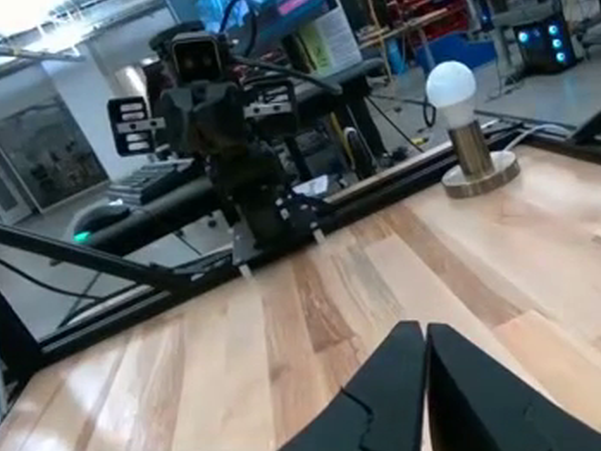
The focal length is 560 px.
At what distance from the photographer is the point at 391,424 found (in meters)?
0.064

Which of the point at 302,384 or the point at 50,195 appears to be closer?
the point at 302,384

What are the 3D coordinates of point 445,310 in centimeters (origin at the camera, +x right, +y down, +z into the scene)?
(12.1, 7.1, 45.2)

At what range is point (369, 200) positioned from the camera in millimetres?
767

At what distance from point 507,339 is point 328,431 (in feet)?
1.147

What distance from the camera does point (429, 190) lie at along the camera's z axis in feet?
2.463

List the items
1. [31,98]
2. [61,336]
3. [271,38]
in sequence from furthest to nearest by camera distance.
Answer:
[31,98]
[271,38]
[61,336]

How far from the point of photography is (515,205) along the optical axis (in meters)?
0.579

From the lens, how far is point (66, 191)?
464.2 centimetres

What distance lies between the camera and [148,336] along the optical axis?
0.709 meters

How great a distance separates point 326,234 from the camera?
30.07 inches

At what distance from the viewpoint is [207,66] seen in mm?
595

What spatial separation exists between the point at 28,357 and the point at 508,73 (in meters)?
4.485

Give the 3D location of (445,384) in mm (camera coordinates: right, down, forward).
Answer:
(22, 24, 82)

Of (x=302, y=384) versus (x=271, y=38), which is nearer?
(x=302, y=384)

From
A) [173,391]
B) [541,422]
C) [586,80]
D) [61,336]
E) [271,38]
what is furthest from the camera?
[586,80]

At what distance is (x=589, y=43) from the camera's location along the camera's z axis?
4163mm

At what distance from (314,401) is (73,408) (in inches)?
12.51

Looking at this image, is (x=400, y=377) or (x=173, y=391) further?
(x=173, y=391)

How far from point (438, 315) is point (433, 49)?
427.5cm

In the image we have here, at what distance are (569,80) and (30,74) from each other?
4.013 meters

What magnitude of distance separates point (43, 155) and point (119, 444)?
4496 millimetres

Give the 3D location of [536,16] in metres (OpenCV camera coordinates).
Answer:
(1.748, -1.551, 4.009)
